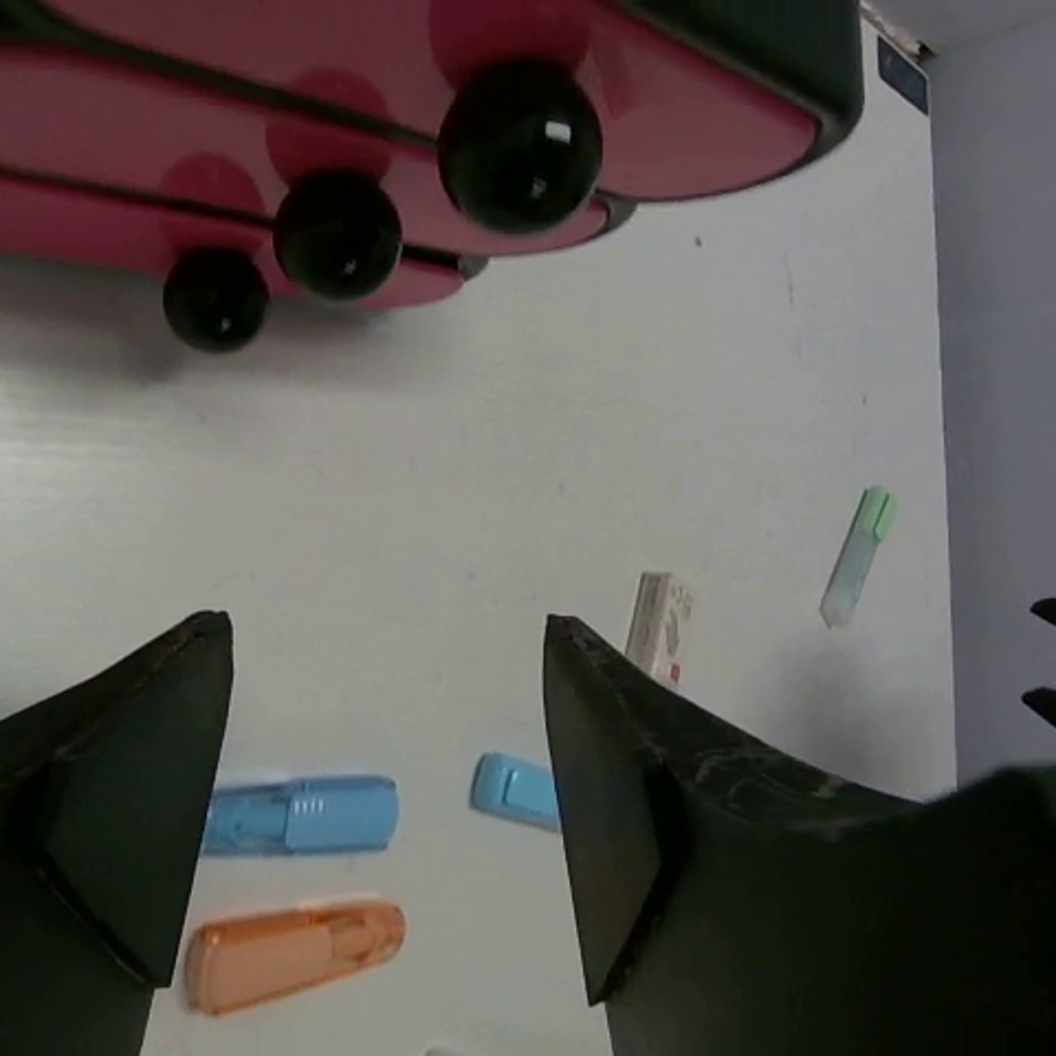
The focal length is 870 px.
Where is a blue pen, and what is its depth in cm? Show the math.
Position in the image: (306, 815)
Edges: (298, 780), (301, 855)
Apparent size = √((301 - 298)² + (855 - 780)²) = 75 px
Actual size ≈ 2.5 cm
Distance = focal length × actual size / apparent size = 870 × 2.5 / 75 = 29.0 cm
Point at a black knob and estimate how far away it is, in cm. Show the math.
Position in the image: (522, 133)
Edges: (438, 147), (601, 147)
Apparent size = 601 - 438 = 163 px
Actual size ≈ 2.9 cm
Distance = focal length × actual size / apparent size = 870 × 2.9 / 163 = 15.5 cm
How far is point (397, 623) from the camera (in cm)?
33.5
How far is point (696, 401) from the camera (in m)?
0.478
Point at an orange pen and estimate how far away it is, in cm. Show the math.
Position in the image: (247, 962)
Edges: (284, 911), (303, 987)
Apparent size = √((303 - 284)² + (987 - 911)²) = 78 px
Actual size ≈ 2.6 cm
Distance = focal length × actual size / apparent size = 870 × 2.6 / 78 = 29.0 cm
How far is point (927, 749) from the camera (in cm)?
69.8
